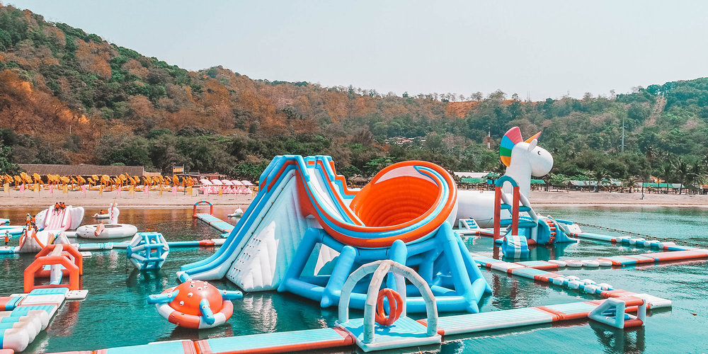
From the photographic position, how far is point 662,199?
62.6 meters

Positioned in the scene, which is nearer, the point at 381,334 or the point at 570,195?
the point at 381,334

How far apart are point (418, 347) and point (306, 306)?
3402 millimetres

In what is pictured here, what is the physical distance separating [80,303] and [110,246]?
318 inches

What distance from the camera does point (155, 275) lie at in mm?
15367

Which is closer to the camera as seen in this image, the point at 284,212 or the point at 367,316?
the point at 367,316

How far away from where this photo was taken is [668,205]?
57156mm

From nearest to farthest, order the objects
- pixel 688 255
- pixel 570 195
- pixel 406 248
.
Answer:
pixel 406 248, pixel 688 255, pixel 570 195

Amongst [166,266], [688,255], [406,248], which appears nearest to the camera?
[406,248]

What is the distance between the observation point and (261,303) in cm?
1238

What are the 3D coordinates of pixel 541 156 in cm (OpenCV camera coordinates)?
(793, -85, 2356)

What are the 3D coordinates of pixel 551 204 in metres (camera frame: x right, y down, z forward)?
(18.94, 2.61, 53.25)

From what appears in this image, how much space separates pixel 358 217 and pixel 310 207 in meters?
2.40

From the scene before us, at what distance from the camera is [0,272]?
15.6 metres

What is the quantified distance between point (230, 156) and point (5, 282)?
65.4 m

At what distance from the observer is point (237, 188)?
165ft

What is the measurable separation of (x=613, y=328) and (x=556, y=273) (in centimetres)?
591

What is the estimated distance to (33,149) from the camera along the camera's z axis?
7244cm

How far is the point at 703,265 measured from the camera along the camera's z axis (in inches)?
753

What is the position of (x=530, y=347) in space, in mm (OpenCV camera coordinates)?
(3096, 2985, 9750)

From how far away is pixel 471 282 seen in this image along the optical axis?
12.9 metres

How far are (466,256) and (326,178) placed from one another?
3983 mm

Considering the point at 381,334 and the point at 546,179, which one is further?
the point at 546,179
